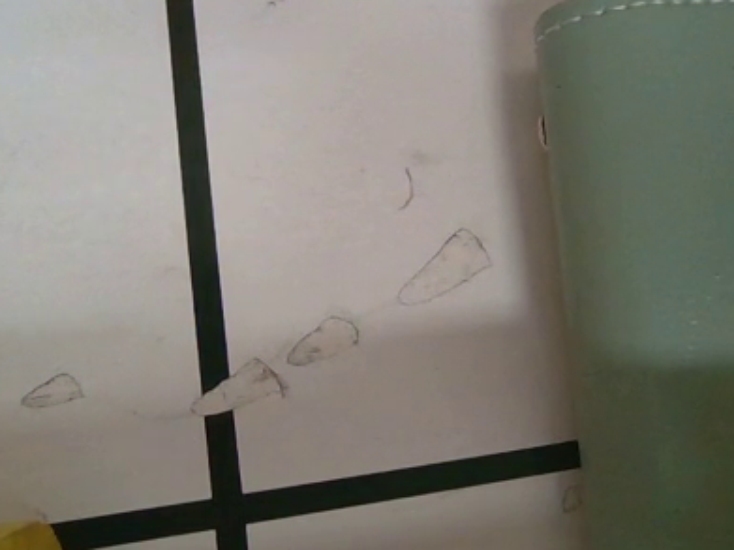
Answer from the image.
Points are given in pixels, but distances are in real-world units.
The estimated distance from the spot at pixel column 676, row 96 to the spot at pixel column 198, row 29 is 7 cm.
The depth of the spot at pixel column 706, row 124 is 10 cm.
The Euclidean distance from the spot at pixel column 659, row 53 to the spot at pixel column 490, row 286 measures 4 cm.
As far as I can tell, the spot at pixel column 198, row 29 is 11 cm from the camera.
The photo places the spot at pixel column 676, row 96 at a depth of 10 cm.
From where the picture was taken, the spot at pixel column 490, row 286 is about 11 cm away.
